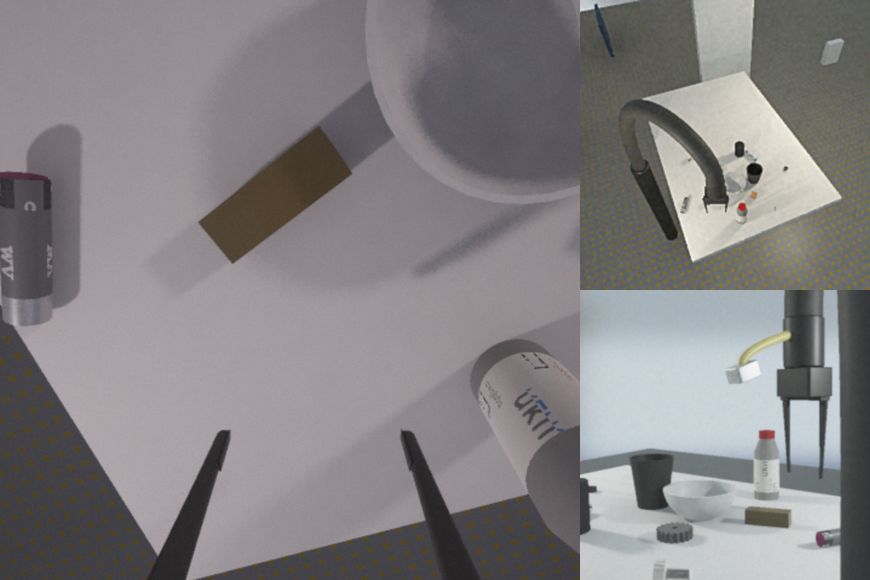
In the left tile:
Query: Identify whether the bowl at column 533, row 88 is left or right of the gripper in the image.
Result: right
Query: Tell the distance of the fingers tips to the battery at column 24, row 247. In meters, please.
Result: 0.154 meters
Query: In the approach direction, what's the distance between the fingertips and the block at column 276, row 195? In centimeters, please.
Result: 3.8 centimeters
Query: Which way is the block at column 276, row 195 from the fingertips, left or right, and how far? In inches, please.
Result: 0.6 inches to the left
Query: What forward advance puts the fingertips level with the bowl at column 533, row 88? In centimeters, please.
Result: 5.3 centimeters
